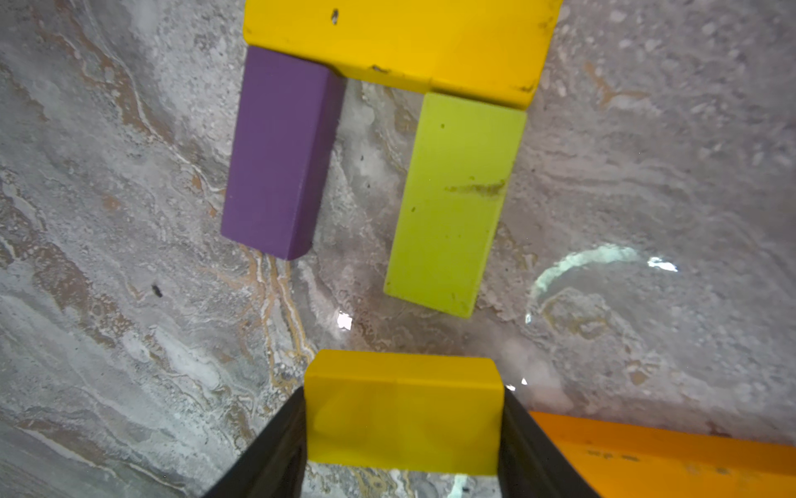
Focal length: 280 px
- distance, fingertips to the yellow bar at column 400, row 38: 10.6 centimeters.
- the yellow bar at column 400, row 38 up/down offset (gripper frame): Up 10.1 centimeters.
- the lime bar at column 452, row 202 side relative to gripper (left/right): Right.
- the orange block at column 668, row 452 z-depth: 9.1 centimeters.
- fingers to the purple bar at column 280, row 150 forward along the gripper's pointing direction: 3.2 centimeters.
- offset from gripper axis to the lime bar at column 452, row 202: Right 1.6 centimeters / up 6.1 centimeters.
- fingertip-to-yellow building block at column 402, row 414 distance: 1.2 centimeters.
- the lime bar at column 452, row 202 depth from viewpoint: 8.5 centimeters.
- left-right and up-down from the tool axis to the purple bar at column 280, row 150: Left 3.9 centimeters / up 7.3 centimeters.
